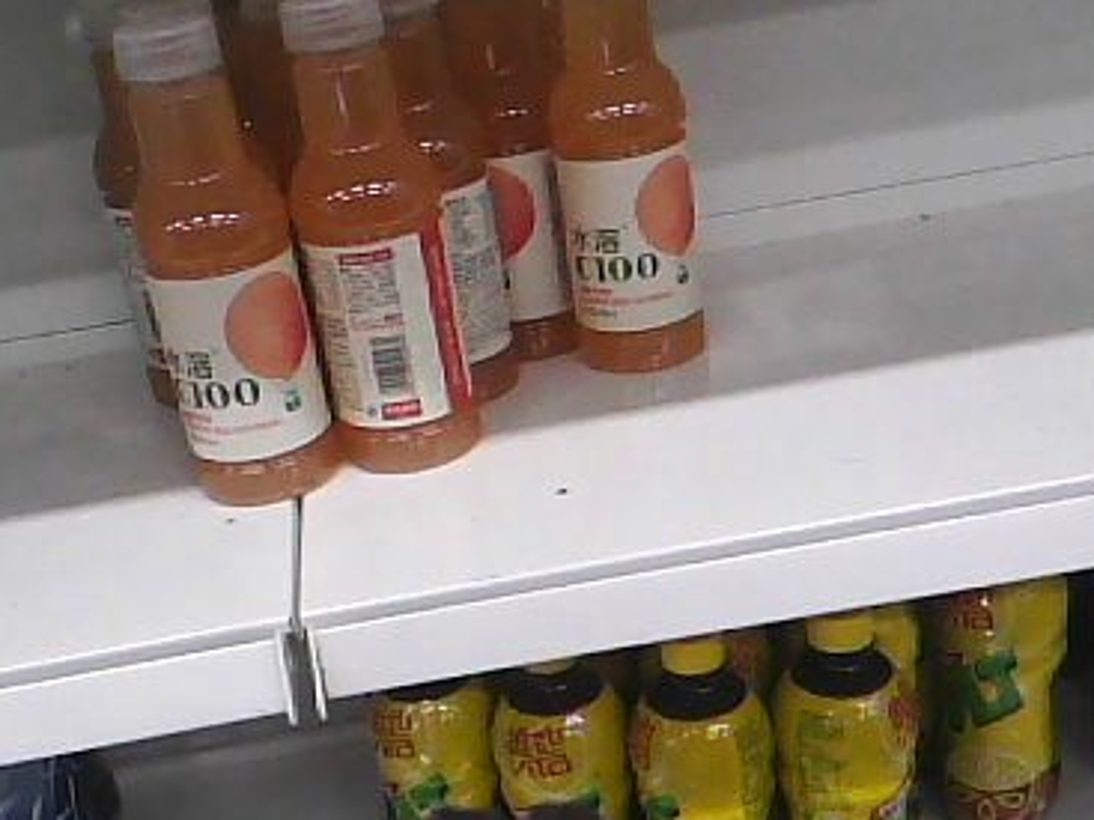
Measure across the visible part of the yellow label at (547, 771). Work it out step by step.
Real size: about 6.1 cm
Edge pixels: (498, 775), (623, 765)
Apparent size = sqrt((623 - 498)^2 + (775 - 765)^2) = 125 px
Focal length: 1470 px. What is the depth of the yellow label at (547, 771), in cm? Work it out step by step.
Distance = focal length * real size / apparent size = 1470 * 6.1 / 125 = 71.7 cm
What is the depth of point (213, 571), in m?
0.60
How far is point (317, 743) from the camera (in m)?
0.98
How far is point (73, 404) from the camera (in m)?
0.78
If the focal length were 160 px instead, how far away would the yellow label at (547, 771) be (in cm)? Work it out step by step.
Distance = focal length * real size / apparent size = 160 * 6.1 / 125 = 7.8 cm
